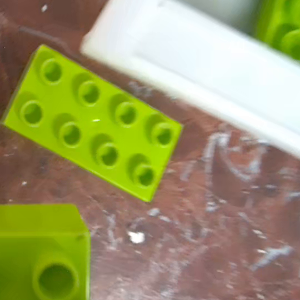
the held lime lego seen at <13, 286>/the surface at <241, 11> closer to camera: The held lime lego seen at <13, 286>
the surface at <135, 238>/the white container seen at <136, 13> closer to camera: The white container seen at <136, 13>
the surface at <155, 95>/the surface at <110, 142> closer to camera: The surface at <110, 142>
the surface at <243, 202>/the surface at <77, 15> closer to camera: The surface at <77, 15>
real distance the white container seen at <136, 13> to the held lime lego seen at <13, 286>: 0.084 m
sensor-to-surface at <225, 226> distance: 0.195 m
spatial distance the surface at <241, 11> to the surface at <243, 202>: 0.082 m
